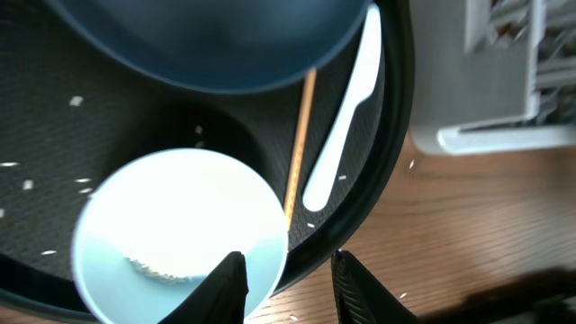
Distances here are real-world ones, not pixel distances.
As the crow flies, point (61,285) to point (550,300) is 462 millimetres.
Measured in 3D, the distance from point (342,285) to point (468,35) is 206 millimetres.
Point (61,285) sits 192 millimetres from the camera.
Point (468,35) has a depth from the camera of 203 millimetres.
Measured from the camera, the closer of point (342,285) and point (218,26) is point (342,285).
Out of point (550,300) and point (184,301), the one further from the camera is point (550,300).
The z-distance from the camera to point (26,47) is 178 millimetres.
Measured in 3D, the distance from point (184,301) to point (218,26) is 192 millimetres.
